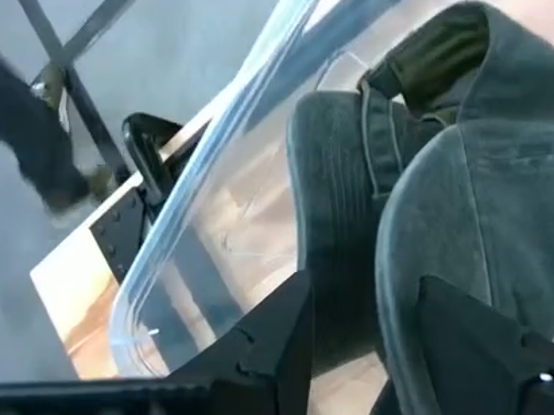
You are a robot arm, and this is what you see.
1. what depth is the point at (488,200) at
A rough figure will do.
Somewhere near 14 cm.
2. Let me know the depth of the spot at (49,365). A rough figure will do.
Close to 175 cm.
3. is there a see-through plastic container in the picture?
yes, there is
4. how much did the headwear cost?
can't tell the price from a photo.
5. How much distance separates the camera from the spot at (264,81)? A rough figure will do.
Somewhere near 20 cm.
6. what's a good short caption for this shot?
black gripper over grey-green headwear in a clear bin
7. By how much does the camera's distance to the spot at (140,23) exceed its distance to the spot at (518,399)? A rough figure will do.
About 154 cm.
